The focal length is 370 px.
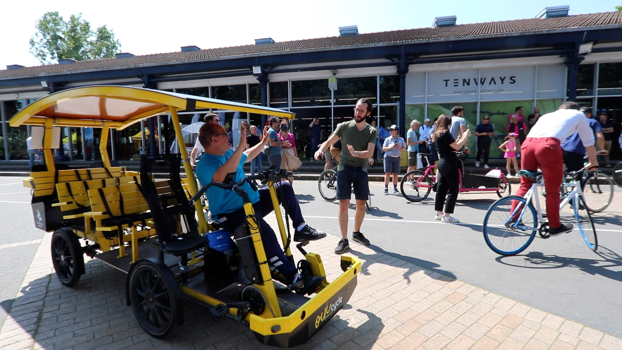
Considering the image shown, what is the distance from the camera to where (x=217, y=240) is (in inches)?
127

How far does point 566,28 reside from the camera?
1233cm

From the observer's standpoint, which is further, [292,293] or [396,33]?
[396,33]

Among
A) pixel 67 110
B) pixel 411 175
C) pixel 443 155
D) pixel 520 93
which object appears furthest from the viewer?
pixel 520 93

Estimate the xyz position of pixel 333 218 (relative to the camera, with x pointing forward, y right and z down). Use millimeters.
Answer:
(6875, 430, 820)

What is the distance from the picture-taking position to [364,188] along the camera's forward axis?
4.86 m

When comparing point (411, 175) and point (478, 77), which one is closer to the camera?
point (411, 175)

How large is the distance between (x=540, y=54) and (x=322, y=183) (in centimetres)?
1017

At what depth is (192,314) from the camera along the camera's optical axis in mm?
3320

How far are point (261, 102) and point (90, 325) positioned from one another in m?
13.5

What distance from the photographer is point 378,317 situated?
3.16m

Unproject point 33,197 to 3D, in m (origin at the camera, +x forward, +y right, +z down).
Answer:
(4.11, -3.12, 0.25)

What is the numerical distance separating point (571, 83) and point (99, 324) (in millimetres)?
15310

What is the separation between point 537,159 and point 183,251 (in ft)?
13.9

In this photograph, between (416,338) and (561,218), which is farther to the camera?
(561,218)

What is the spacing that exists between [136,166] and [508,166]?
50.6 ft

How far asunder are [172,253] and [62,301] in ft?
5.46

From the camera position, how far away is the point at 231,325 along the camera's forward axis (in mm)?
3104

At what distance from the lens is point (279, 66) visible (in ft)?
52.0

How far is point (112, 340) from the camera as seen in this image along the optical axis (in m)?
2.91

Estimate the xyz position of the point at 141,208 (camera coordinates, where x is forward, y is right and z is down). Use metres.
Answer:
(4.21, -1.96, 0.38)

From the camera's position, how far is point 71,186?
420cm

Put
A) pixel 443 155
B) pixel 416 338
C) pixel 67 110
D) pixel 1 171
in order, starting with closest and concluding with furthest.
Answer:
pixel 416 338, pixel 67 110, pixel 443 155, pixel 1 171
